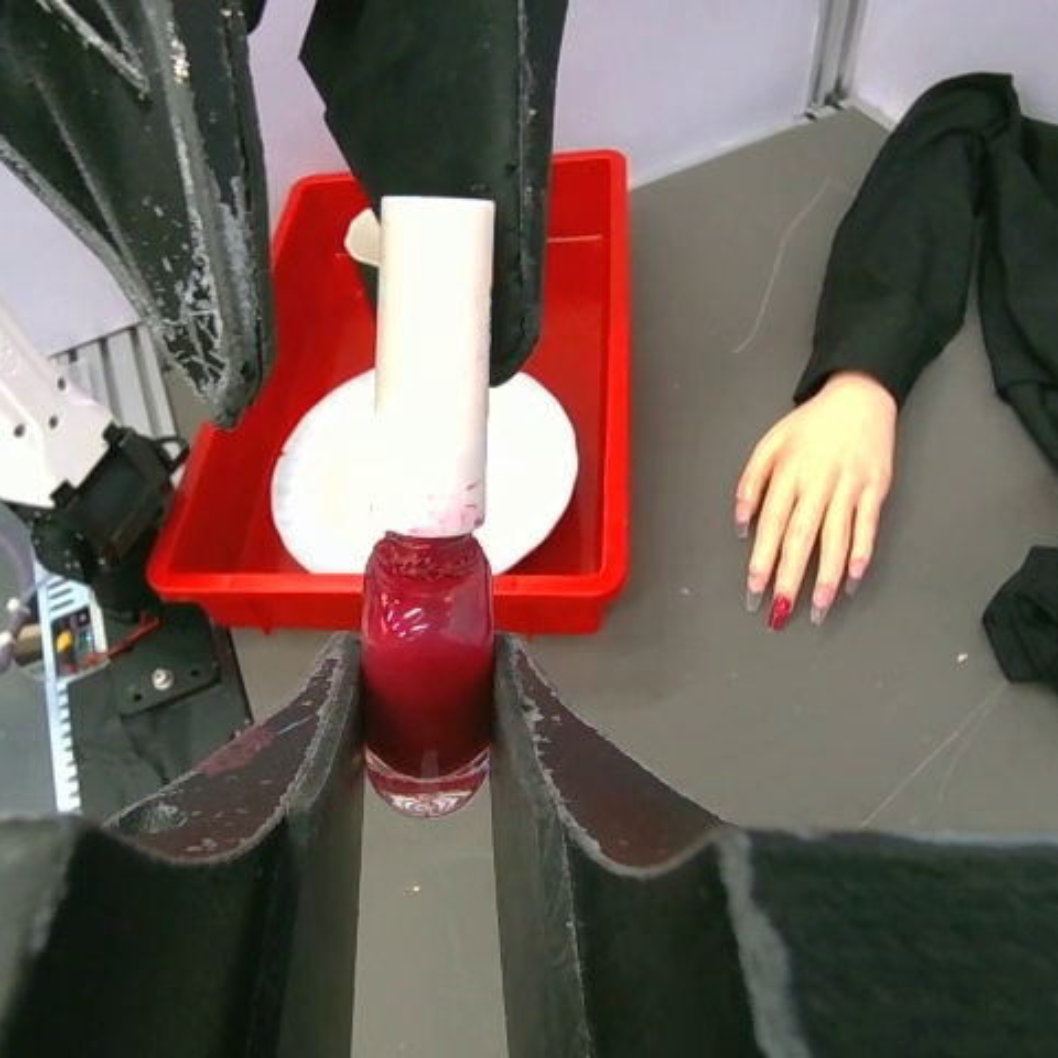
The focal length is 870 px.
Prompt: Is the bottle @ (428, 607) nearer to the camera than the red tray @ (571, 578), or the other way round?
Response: the bottle

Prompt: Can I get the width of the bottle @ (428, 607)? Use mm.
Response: 16 mm

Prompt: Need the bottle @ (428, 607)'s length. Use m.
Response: 0.089 m

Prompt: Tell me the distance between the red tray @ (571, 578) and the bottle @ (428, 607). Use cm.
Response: 36.8 cm

